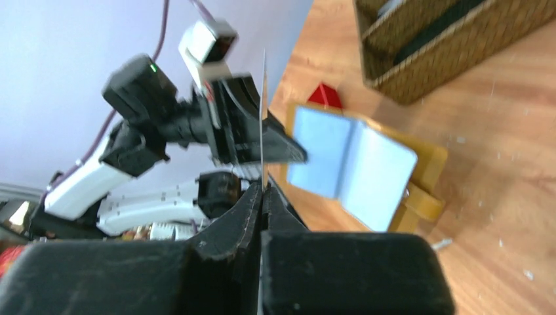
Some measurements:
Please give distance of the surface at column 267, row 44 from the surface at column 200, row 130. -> approx 19.0 inches
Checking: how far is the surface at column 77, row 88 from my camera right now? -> It's 25.6 inches away.
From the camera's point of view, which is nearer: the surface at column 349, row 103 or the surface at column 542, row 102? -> It looks like the surface at column 542, row 102 is nearer.
